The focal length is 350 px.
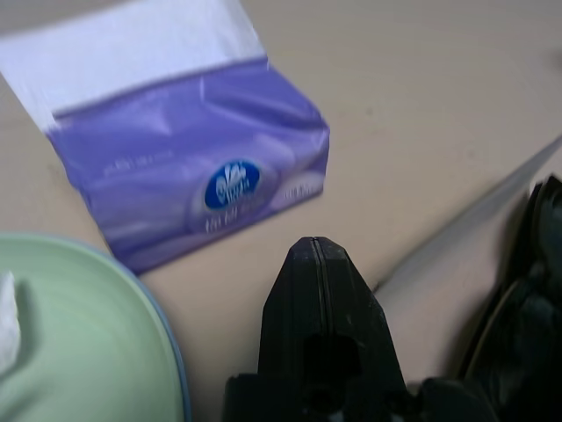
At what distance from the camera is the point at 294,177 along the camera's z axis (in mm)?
176

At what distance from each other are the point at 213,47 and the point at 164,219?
8.7 cm

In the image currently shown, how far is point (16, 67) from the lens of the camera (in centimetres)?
14.2

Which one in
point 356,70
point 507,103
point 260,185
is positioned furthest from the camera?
point 356,70

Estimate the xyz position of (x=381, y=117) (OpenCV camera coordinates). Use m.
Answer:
(0.077, -0.073, 0.266)

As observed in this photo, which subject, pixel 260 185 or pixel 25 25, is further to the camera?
pixel 25 25

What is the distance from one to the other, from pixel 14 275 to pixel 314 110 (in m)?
0.15

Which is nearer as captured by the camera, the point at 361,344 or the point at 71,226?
the point at 361,344

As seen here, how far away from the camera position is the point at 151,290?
0.16 meters

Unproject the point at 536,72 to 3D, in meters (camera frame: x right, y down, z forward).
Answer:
(0.239, -0.131, 0.320)

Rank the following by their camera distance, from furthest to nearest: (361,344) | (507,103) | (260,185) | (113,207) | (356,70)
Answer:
(356,70)
(507,103)
(260,185)
(113,207)
(361,344)

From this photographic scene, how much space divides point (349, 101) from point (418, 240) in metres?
0.15

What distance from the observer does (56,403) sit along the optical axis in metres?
0.12

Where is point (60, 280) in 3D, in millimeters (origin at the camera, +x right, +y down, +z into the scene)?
(-93, 29, 143)

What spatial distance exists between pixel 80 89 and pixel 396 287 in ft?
0.54

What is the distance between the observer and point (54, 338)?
131 mm

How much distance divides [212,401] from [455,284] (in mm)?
115

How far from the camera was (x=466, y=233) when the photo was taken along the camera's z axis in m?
0.18

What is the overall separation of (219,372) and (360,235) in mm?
96

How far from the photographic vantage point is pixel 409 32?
0.40 m

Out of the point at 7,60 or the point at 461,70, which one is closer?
the point at 7,60

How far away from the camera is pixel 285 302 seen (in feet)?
0.27

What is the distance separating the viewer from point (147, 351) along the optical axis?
12.0 cm
